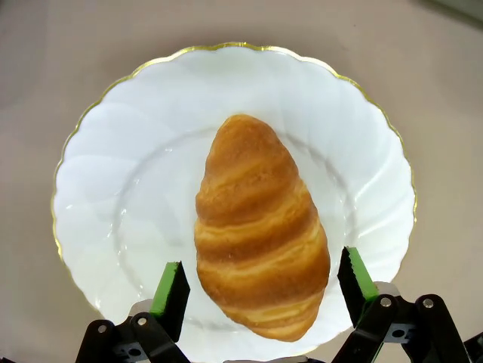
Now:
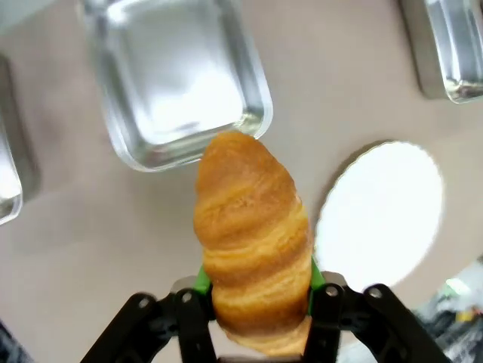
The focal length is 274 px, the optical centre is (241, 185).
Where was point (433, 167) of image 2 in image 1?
[390, 169]
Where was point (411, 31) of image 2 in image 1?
out of view
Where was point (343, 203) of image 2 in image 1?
[93, 167]
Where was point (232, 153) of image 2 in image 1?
moved
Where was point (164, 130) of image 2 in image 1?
out of view
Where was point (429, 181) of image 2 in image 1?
[372, 199]
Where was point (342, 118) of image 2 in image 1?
out of view
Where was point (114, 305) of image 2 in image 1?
out of view
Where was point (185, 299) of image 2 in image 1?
on the gripper
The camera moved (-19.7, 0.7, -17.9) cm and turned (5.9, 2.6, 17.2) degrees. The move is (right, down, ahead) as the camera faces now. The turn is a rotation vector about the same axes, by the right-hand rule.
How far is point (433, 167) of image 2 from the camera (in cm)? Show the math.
Same point in image 1: (390, 169)
Lens distortion: too large to triangulate
Depth by eye ≈ 31.9 cm
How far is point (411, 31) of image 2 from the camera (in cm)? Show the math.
Same point in image 1: out of view, so can't triangulate
Depth by eye ≈ 26.5 cm
